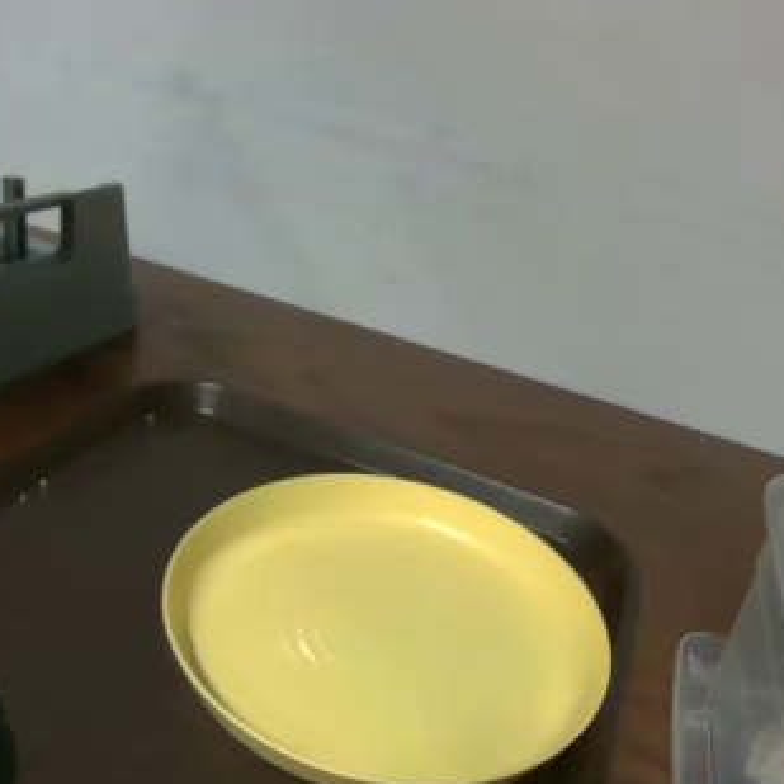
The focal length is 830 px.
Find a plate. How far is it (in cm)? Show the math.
Position in the image: (384, 622)
Opposite edges: (167, 584), (605, 693)
Size in the image = √((605 − 167)² + (693 − 584)²) = 451 px
True size ≈ 18.1 cm
Depth = focal length × true size ÷ size in the image = 830 × 18.1 ÷ 451 = 33.3 cm
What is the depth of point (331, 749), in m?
0.295
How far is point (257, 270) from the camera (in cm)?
66.3
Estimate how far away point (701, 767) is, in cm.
32.0
